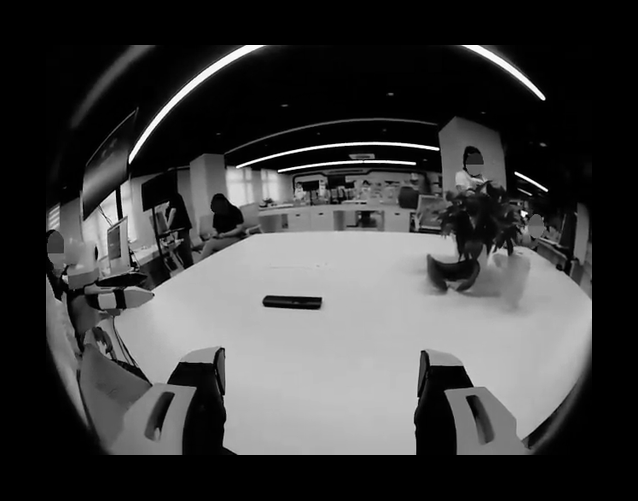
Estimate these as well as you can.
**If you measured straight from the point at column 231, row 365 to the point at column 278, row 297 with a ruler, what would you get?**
220 mm

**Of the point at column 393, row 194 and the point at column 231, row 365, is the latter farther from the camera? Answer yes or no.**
no

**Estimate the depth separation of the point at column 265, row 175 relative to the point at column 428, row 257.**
4032 mm

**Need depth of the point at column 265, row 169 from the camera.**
4472 mm

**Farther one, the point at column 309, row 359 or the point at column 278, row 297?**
the point at column 278, row 297

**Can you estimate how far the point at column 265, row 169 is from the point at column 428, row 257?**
5190 mm

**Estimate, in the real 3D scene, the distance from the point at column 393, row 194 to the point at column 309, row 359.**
3447 mm

